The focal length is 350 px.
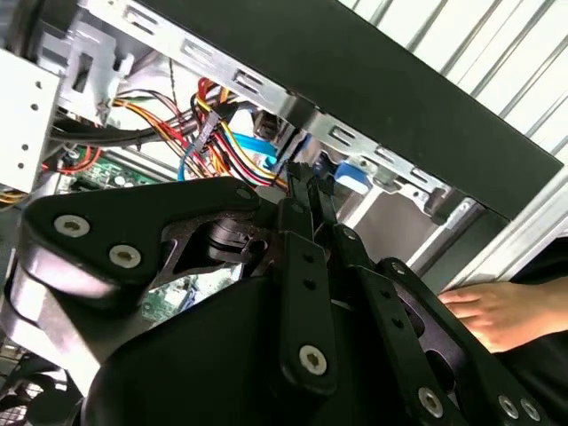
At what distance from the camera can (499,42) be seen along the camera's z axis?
1.005 feet

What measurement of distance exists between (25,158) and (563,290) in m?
0.556

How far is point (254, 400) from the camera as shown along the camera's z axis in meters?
0.060

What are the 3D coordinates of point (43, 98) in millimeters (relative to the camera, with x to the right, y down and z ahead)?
(-101, -48, 146)

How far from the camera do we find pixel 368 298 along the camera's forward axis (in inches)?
3.56

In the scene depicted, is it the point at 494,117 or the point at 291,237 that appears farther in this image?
the point at 494,117

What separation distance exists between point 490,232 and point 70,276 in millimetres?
194

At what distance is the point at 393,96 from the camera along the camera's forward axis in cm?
14.6

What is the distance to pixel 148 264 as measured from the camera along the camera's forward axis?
0.070 metres

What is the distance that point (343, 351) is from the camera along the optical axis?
79 millimetres

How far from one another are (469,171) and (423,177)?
0.021m

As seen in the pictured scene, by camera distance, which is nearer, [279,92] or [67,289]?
[67,289]

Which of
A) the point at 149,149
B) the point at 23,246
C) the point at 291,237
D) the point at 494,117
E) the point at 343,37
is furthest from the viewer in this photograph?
the point at 149,149

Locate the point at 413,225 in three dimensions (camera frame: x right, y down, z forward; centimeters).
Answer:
(8.6, 1.0, 23.2)

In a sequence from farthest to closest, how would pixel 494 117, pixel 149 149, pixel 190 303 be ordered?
pixel 190 303
pixel 149 149
pixel 494 117

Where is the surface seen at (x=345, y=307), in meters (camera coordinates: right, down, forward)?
(0.017, 0.026, 0.094)

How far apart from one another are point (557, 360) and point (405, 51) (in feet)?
2.246

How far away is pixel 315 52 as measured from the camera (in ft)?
0.446

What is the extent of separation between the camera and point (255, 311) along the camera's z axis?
0.256ft

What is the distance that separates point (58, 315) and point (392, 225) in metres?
0.233

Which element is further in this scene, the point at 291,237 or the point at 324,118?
the point at 324,118

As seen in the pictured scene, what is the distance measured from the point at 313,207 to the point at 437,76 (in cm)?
7.4

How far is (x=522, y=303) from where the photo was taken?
0.426 meters
